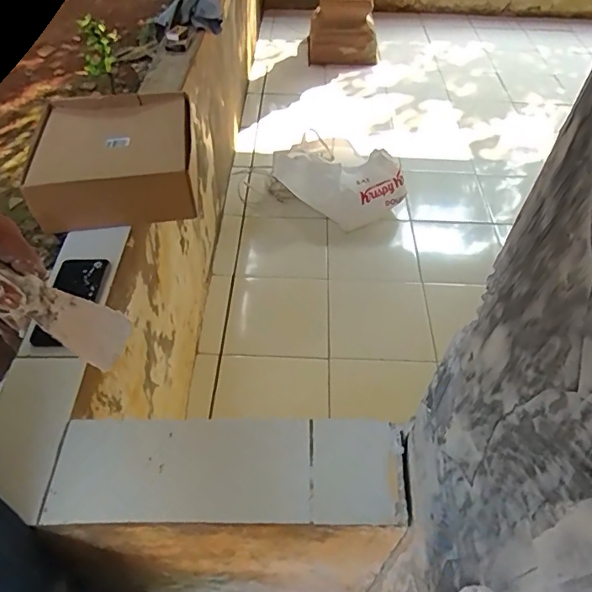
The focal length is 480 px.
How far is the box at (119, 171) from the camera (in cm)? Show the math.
Edges: (24, 172), (193, 171)
Real size ≈ 30.7 cm
Apparent size = √((193 - 24)² + (172 - 171)²) = 169 px
Distance from the camera = focal length × real size / apparent size = 480 × 30.7 / 169 = 87.2 cm
